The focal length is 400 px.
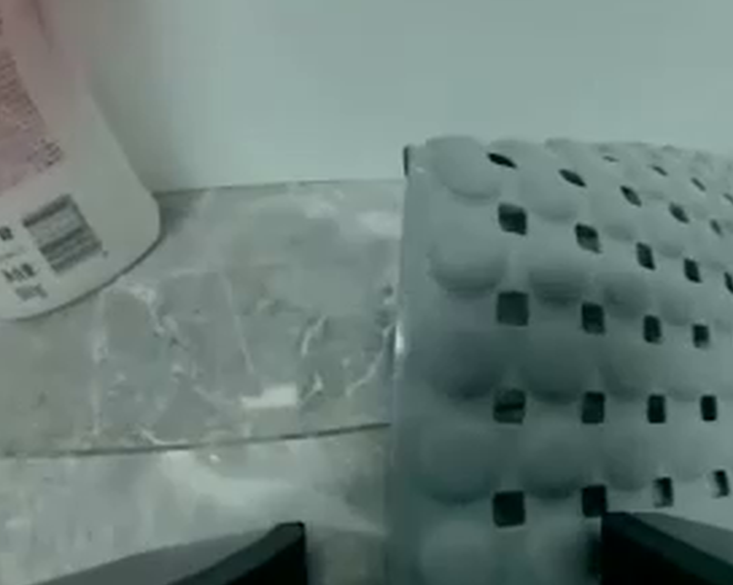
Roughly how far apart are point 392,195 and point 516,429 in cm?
12.2

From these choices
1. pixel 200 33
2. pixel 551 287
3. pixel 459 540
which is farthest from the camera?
pixel 200 33

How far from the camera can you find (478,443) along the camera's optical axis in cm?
9.0

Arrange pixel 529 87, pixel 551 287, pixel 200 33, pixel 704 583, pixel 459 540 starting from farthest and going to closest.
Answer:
pixel 529 87, pixel 200 33, pixel 551 287, pixel 459 540, pixel 704 583

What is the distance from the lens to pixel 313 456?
110 mm

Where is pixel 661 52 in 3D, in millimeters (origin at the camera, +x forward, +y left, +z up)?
(151, -136, 122)

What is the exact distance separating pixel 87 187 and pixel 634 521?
182 mm

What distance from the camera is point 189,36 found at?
13.7cm

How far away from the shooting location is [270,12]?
136 millimetres

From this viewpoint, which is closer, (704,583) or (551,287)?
(704,583)

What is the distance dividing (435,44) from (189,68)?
94 millimetres

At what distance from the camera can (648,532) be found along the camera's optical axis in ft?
0.210

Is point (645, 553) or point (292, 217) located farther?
point (292, 217)

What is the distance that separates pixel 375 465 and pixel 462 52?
0.516ft

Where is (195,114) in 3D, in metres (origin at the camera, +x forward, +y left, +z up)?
(0.159, 0.070, 0.071)

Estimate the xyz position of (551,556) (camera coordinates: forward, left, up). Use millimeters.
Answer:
(79, -43, -64)

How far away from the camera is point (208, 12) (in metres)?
0.132

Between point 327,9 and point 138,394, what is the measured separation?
145mm

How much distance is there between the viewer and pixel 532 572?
0.256ft

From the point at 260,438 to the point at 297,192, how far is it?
109 millimetres

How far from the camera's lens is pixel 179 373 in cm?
12.5

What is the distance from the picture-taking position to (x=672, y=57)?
0.501 feet

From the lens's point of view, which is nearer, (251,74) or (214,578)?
(214,578)
